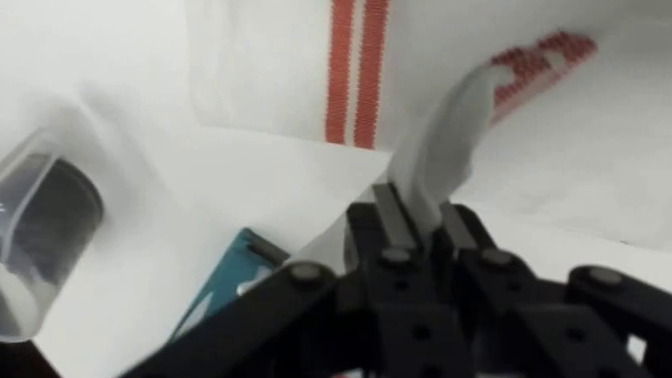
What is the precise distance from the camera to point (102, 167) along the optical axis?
1.255 feet

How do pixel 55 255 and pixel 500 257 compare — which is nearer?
pixel 500 257

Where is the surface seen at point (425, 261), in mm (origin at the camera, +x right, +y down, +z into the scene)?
(18, 15, 132)

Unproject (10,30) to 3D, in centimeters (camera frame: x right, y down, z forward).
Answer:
(-17.7, -8.6, 33.0)

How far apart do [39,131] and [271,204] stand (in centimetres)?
14.3

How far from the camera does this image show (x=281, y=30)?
0.297 m

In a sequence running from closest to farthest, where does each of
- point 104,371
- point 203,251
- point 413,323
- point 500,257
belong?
point 413,323
point 500,257
point 203,251
point 104,371

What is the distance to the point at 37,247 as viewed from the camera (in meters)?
0.338

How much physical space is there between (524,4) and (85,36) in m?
0.217

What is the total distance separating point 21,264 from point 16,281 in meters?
0.028

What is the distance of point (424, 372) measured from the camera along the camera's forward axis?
0.303ft

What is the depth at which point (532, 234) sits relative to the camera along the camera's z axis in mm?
343

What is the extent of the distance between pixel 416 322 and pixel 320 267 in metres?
0.026

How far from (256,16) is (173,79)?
2.51 inches

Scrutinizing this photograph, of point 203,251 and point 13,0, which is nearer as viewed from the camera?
point 13,0

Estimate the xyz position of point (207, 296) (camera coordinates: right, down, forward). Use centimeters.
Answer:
(-7.3, 6.1, 35.9)

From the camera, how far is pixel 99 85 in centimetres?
34.2

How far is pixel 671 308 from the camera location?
119mm

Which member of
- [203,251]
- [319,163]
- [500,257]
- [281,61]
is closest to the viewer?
[500,257]

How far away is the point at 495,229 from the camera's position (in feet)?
1.137

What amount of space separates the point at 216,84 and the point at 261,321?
235 mm

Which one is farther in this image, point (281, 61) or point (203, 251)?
point (203, 251)

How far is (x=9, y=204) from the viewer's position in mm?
314
